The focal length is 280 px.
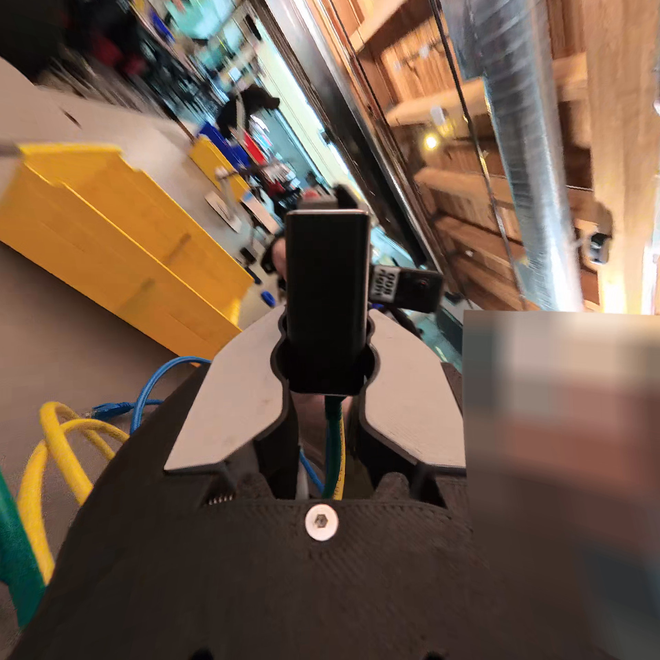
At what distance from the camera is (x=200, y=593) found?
0.042 m

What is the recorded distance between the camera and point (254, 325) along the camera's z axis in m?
0.113

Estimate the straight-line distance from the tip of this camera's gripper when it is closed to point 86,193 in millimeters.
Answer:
507

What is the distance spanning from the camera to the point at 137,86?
402.5cm

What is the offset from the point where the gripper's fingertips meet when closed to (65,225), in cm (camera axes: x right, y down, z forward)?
(-27.0, -9.8, 14.0)

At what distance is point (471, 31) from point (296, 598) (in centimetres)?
300.8

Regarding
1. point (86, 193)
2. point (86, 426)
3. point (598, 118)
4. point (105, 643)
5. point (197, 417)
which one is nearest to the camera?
point (105, 643)

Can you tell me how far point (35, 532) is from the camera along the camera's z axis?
0.103 m

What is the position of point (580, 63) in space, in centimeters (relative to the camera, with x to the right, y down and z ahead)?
(196.1, -209.4, 217.2)

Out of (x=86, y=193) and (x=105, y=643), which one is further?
(x=86, y=193)

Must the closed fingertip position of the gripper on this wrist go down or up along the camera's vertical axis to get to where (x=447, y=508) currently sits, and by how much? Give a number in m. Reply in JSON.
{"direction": "down", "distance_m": 0.045}

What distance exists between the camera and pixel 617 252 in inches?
98.80

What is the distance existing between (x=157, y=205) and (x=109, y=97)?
382.4 centimetres

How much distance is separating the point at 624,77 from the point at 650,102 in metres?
0.270

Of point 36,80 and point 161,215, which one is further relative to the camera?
point 36,80

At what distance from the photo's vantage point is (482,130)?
12.154ft

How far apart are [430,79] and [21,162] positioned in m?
5.498

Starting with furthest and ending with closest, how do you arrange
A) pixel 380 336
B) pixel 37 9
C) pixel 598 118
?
pixel 598 118 → pixel 37 9 → pixel 380 336

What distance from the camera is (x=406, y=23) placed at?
3704mm

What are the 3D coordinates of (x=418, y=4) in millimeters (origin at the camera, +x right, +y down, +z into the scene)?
(1062, -3913, 3334)

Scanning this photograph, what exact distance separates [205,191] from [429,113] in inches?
162.74

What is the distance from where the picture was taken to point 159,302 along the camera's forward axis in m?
0.346

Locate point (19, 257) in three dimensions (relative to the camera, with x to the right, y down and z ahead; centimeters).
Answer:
(-33.0, -7.7, 29.4)

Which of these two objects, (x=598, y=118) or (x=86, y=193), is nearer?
(x=86, y=193)

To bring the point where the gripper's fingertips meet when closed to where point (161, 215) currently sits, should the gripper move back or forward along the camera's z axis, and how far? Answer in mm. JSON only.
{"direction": "forward", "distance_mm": 323}

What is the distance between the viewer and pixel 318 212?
8.9 cm

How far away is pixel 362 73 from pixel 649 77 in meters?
4.252
